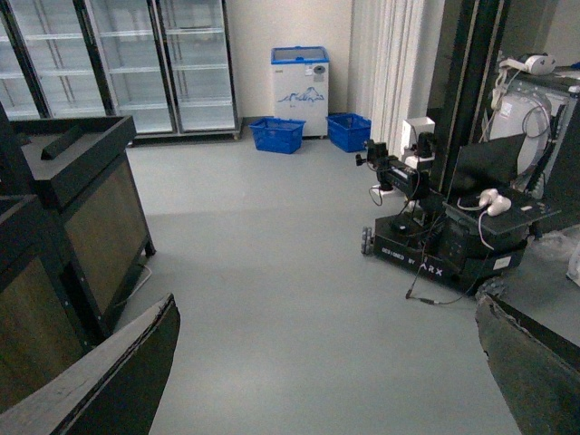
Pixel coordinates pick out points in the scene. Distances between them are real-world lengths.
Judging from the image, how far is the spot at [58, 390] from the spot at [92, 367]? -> The distance of the spot at [58, 390] from the spot at [92, 367] is about 7 mm.
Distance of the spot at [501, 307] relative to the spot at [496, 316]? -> Straight-line distance, the spot at [496, 316] to the spot at [501, 307]: 3 mm.
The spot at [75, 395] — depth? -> From the lens, the spot at [75, 395] is about 65 mm away.
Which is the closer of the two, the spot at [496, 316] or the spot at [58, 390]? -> Between the spot at [58, 390] and the spot at [496, 316], the nearer to the camera turns out to be the spot at [58, 390].
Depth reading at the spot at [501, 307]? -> The depth of the spot at [501, 307] is 91 mm.
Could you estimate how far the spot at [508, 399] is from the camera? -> The distance from the camera to the spot at [508, 399] is 87 mm.
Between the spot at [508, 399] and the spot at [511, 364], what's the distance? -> A straight line from the spot at [508, 399] to the spot at [511, 364] would be 9 mm long.
